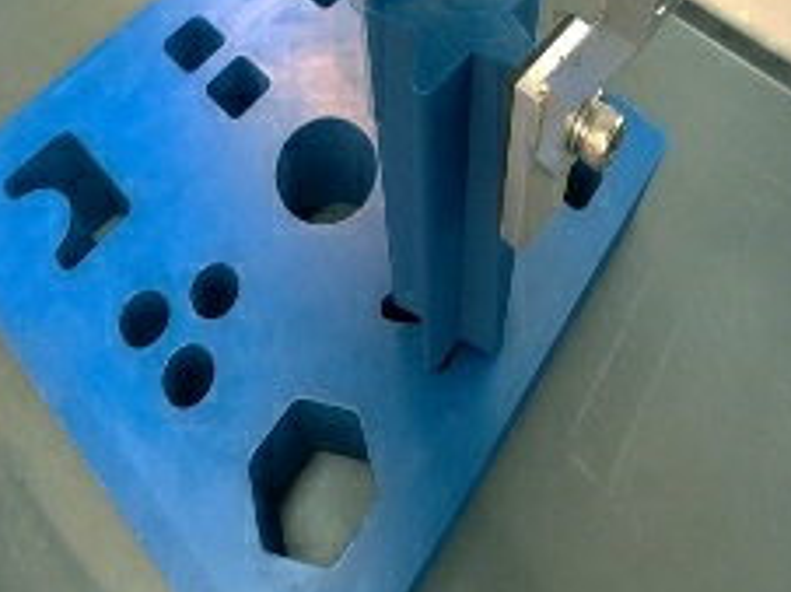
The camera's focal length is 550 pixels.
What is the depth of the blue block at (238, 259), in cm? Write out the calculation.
Physical span ≈ 23.6 cm
Edges: (25, 105), (499, 448)
Apparent span = √((499 − 25)² + (448 − 105)²) = 585 px
Depth = focal length × physical span ÷ apparent span = 550 × 23.6 ÷ 585 = 22.2 cm
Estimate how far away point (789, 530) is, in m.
0.231
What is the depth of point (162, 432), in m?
0.189
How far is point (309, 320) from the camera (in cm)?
20.8
